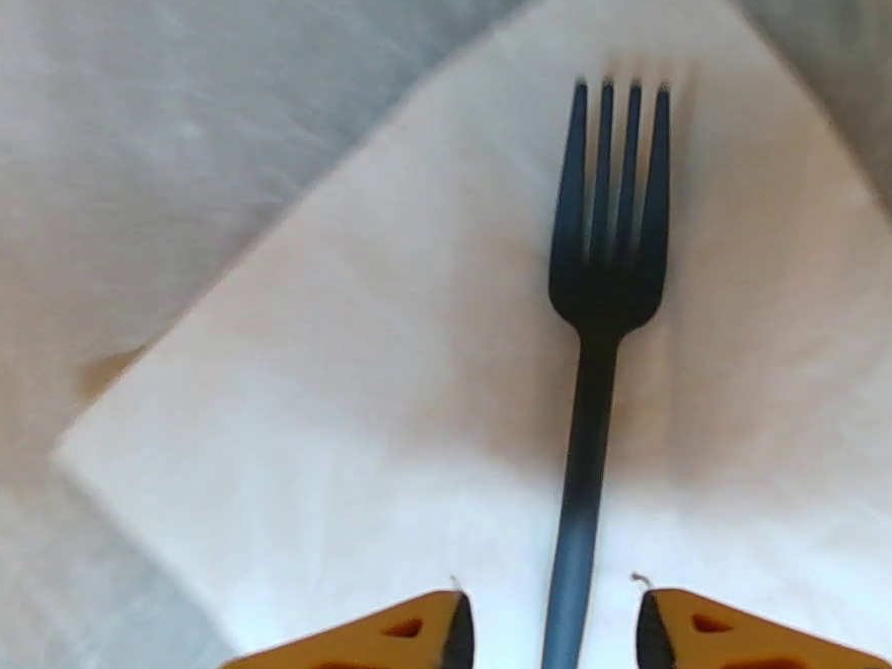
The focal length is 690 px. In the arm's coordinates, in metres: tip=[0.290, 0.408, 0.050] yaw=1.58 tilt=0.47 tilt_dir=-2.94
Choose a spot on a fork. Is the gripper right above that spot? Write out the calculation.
Fork: at (605, 266)
Going straight down, the gripper lands at: (573, 498)
Offset right in the picture: about 0.006 m
Offset up in the picture: about 0.047 m
Picture right, in the arm's axes = (cos(yaw), sin(yaw)) = (cos(1.58), sin(1.58)) = (-0.009, 1.000)
Picture up, in the arm's axes = (-sin(yaw), cos(yaw)) = (-1.000, -0.009)
Move = offset right * picture right + offset up * picture up = 0.006 * (-0.009, 1.000) + 0.047 * (-1.000, -0.009) = (-0.047, 0.006) m
Target = tip + move = (0.290, 0.408) + (-0.047, 0.006) = (0.243, 0.414) m
Distance to move = sqrt((-0.047)^2 + 0.006^2) = 0.047 m
Lined up (within 0.02 m)? 0.047 >= 0.02, so no
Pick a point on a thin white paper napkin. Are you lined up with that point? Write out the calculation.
Thin white paper napkin: at (344, 439)
Going straight down, the gripper lands at: (573, 498)
Offset right in the picture: about -0.051 m
Offset up in the picture: about 0.008 m
Picture right, in the arm's axes = (cos(yaw), sin(yaw)) = (cos(1.58), sin(1.58)) = (-0.009, 1.000)
Picture up, in the arm's axes = (-sin(yaw), cos(yaw)) = (-1.000, -0.009)
Move = offset right * picture right + offset up * picture up = -0.051 * (-0.009, 1.000) + 0.008 * (-1.000, -0.009) = (-0.008, -0.051) m
Target = tip + move = (0.290, 0.408) + (-0.008, -0.051) = (0.282, 0.357) m
Distance to move = sqrt((-0.008)^2 + (-0.051)^2) = 0.052 m
Lined up (within 0.02 m)? 0.052 >= 0.02, so no
